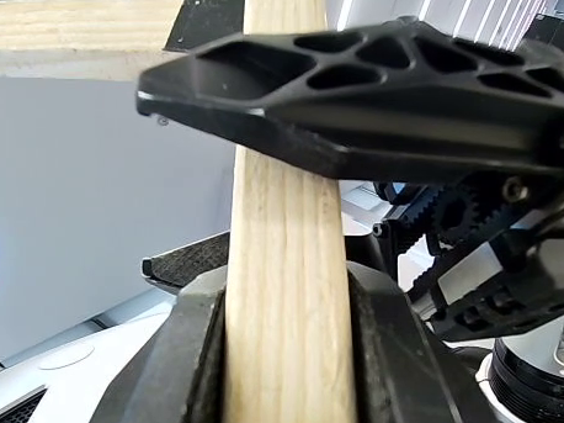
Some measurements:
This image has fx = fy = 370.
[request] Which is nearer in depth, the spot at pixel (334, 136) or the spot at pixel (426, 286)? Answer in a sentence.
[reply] Looking at the spot at pixel (334, 136) and the spot at pixel (426, 286), the camera sits closer to the spot at pixel (334, 136).
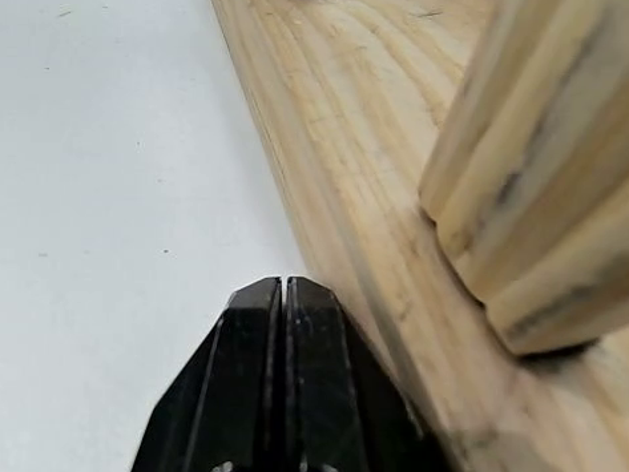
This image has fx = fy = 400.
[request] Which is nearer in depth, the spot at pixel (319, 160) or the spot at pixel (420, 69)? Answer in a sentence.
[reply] Looking at the spot at pixel (319, 160) and the spot at pixel (420, 69), the camera sits closer to the spot at pixel (319, 160).
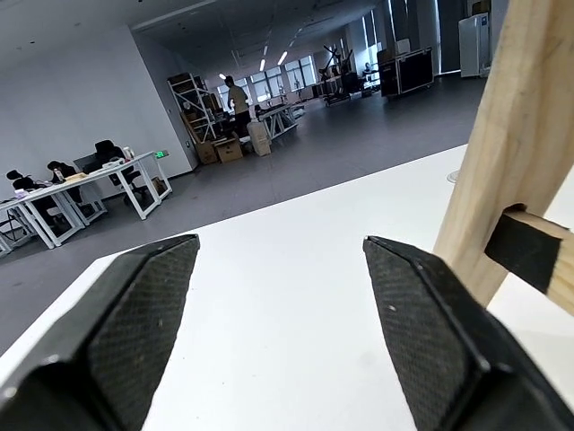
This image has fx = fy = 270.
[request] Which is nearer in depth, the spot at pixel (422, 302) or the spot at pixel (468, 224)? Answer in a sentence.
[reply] Looking at the spot at pixel (422, 302) and the spot at pixel (468, 224), the camera sits closer to the spot at pixel (422, 302).
